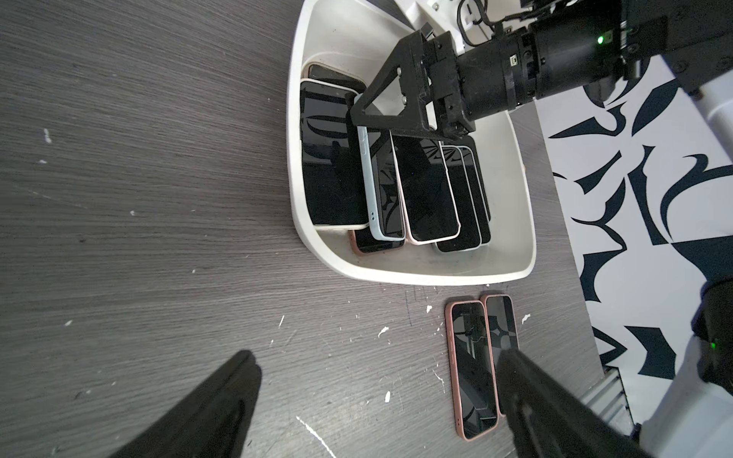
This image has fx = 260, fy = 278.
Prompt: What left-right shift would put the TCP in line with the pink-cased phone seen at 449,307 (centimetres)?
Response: right: 10.1

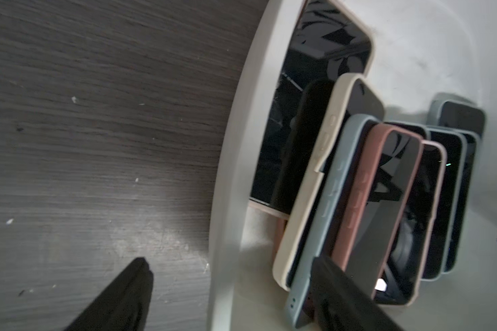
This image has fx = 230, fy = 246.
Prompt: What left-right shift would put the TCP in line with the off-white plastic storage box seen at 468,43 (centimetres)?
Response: right: 23.8

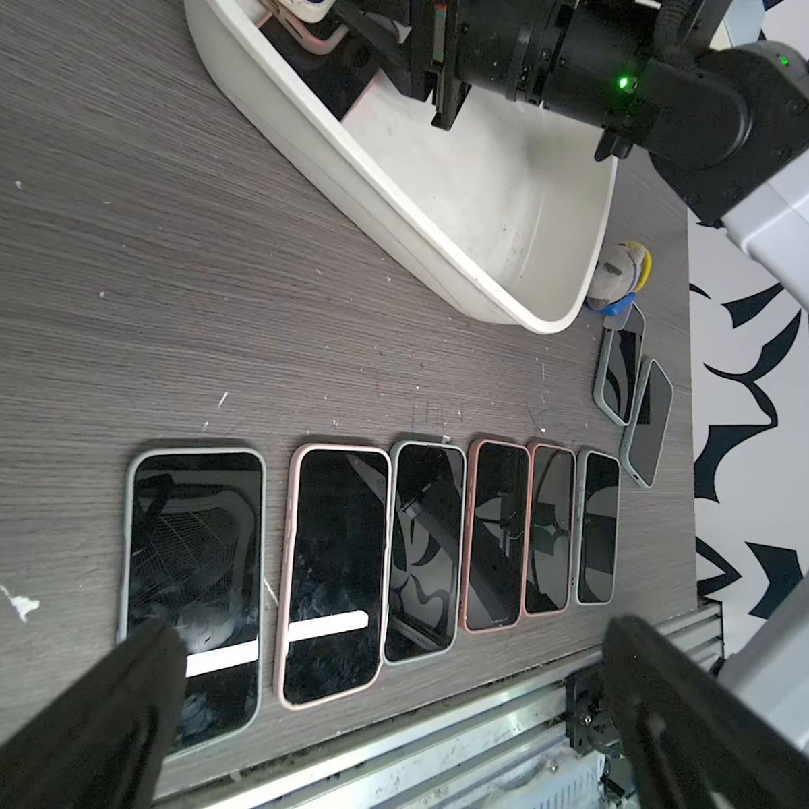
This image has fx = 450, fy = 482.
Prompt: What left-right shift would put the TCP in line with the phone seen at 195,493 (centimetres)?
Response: left: 10.7

